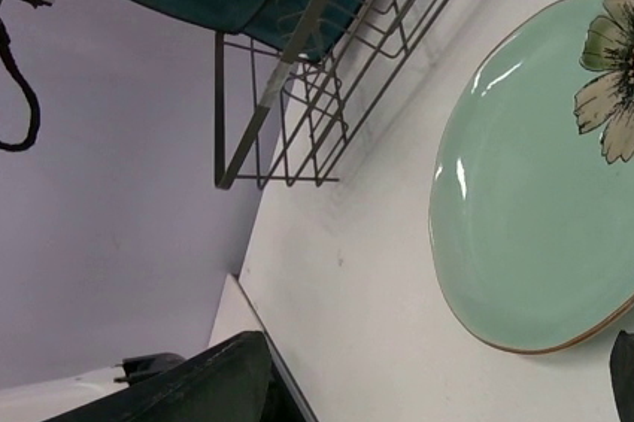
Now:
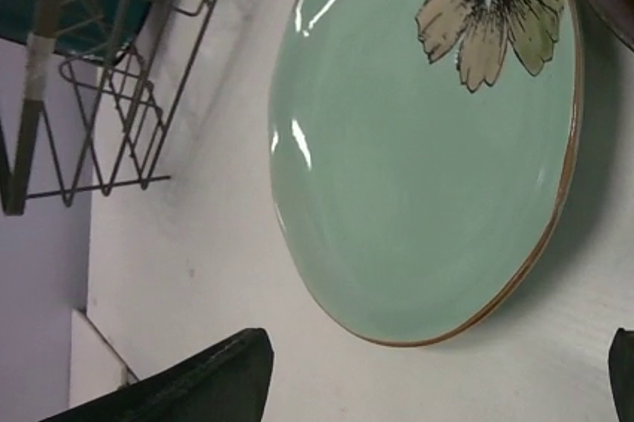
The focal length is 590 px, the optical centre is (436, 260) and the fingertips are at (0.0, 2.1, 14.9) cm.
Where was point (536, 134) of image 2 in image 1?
out of view
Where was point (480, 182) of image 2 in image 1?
[601, 235]
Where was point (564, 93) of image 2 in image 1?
out of view
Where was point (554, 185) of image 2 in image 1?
out of view
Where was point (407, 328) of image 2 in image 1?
[517, 338]
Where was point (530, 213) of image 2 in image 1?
out of view
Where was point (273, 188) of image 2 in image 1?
[430, 208]
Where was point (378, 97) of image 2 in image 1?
[531, 152]
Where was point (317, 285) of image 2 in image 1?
[450, 290]
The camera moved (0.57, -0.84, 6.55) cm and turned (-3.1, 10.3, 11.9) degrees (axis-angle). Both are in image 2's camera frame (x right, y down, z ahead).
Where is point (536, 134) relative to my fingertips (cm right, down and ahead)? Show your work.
Match in image 1: out of view, so can't triangulate
Depth ≈ 21.3 cm
Right of the camera = (x − centre x) × depth ÷ focal length = (536 − 436) × 21.3 ÷ 590 = 3.6 cm
Down from the camera = (y − centre y) × depth ÷ focal length = (134 − 260) × 21.3 ÷ 590 = -4.5 cm
Offset = (right, down, depth) − fingertips = (3.6, -4.5, 21.3) − (0.0, 2.1, 14.9) = (3.6, -6.6, 6.4) cm
Between the fingers? no
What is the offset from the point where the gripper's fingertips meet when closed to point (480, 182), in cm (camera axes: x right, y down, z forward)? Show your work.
Match in image 1: (601, 235)
Lens distortion: small
With the camera's turn undone = (601, 235) rotated by (3.1, -10.3, -11.9) degrees = (481, 183)
Parallax in x = 481 − 480 = 1 px, too small to triangulate
Depth ≈ 24.2 cm
Right of the camera = (x − centre x) × depth ÷ focal length = (480 − 436) × 24.2 ÷ 590 = 1.8 cm
Down from the camera = (y − centre y) × depth ÷ focal length = (182 − 260) × 24.2 ÷ 590 = -3.2 cm
Offset = (right, down, depth) − fingertips = (1.8, -3.2, 24.2) − (0.0, 2.1, 14.9) = (1.8, -5.3, 9.3) cm
Between the fingers? no
